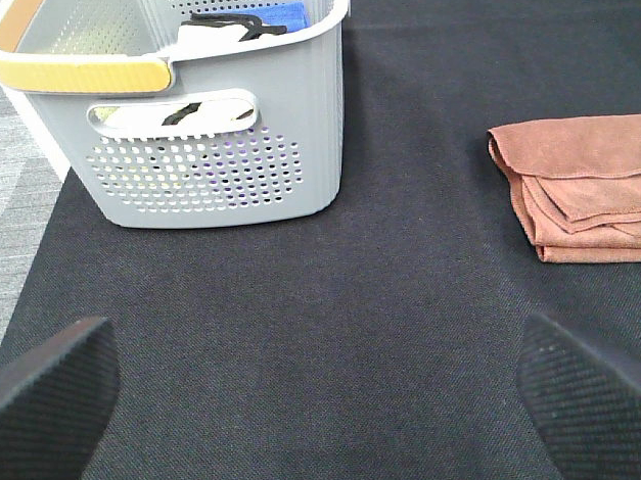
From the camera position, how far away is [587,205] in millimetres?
408

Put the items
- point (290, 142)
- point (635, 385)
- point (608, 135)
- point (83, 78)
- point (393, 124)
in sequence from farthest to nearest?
point (393, 124)
point (608, 135)
point (290, 142)
point (83, 78)
point (635, 385)

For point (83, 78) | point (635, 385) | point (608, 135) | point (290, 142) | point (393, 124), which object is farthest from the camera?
point (393, 124)

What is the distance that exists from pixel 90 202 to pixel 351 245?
265 millimetres

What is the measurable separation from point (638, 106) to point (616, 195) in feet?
0.572

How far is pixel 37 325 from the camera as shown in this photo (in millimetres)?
418

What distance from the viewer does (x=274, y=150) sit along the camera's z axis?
38.7 cm

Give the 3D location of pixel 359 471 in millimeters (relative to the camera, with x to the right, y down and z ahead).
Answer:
(25, 148, 333)

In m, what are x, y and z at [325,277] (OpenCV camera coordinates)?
(0.004, 0.031, 0.424)

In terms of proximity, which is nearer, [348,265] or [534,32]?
[348,265]

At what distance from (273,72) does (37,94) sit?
159 mm

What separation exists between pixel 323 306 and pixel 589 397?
31.9cm

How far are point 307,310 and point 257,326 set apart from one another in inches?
1.62

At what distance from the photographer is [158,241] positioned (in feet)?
1.517

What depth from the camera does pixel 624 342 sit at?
1.229 ft

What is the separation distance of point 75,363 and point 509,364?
33.4 centimetres

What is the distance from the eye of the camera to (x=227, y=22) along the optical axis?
56.7 centimetres

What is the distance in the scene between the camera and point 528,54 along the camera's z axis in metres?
0.595

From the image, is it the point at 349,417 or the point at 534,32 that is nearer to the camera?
the point at 349,417

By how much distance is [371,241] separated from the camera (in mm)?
442

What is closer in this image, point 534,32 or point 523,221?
point 523,221

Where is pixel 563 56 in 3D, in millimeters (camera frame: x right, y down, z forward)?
(284, -214, 587)

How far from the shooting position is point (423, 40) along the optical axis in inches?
24.87
